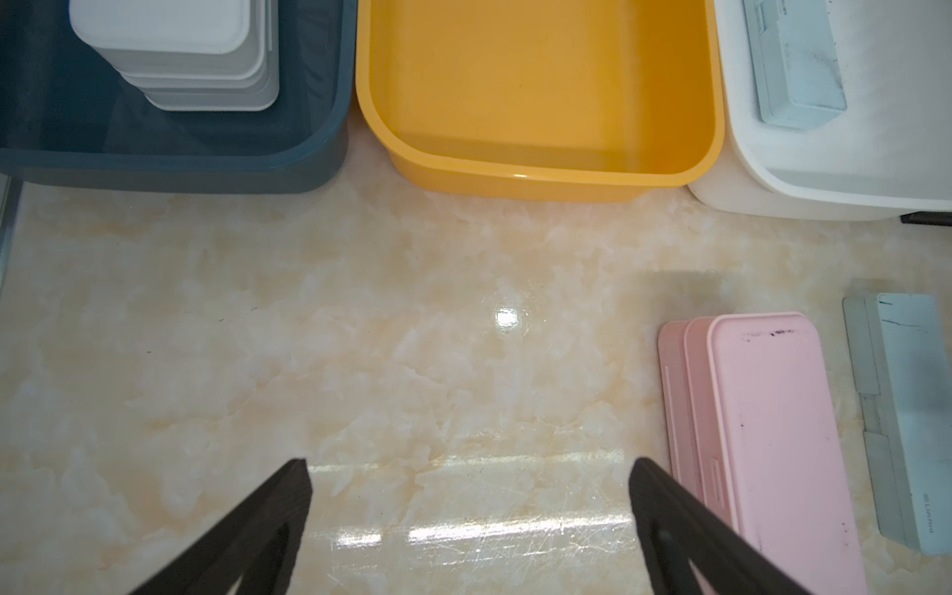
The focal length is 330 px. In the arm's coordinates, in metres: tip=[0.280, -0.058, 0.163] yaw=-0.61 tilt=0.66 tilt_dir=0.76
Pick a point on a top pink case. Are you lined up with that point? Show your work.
Top pink case: at (748, 403)
Where the gripper would land if lowered vertically: (441, 401)
Error right in the picture ~ 0.194 m
Error up in the picture ~ 0.001 m
Picture right, in the arm's axes = (cos(yaw), sin(yaw)) = (cos(-0.61), sin(-0.61)) = (0.820, -0.573)
Picture up, in the arm's axes = (-sin(yaw), cos(yaw)) = (0.573, 0.820)
Move = error right * picture right + error up * picture up = 0.194 * (0.820, -0.573) + 0.001 * (0.573, 0.820) = (0.160, -0.110) m
Target = tip + move = (0.280, -0.058) + (0.160, -0.110) = (0.440, -0.168) m
Length of the move = sqrt(0.160**2 + (-0.110)**2) = 0.194 m
Lined up (within 0.02 m)? 0.194 >= 0.02, so no
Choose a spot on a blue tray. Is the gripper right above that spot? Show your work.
Blue tray: at (84, 133)
Where the gripper would land if lowered vertically: (441, 401)
Error right in the picture ~ -0.251 m
Error up in the picture ~ 0.176 m
Picture right, in the arm's axes = (cos(yaw), sin(yaw)) = (cos(-0.61), sin(-0.61)) = (0.820, -0.573)
Picture up, in the arm's axes = (-sin(yaw), cos(yaw)) = (0.573, 0.820)
Move = error right * picture right + error up * picture up = -0.251 * (0.820, -0.573) + 0.176 * (0.573, 0.820) = (-0.105, 0.288) m
Target = tip + move = (0.280, -0.058) + (-0.105, 0.288) = (0.175, 0.230) m
Length of the move = sqrt((-0.105)**2 + 0.288**2) = 0.307 m
Lined up (within 0.02 m)? 0.307 >= 0.02, so no
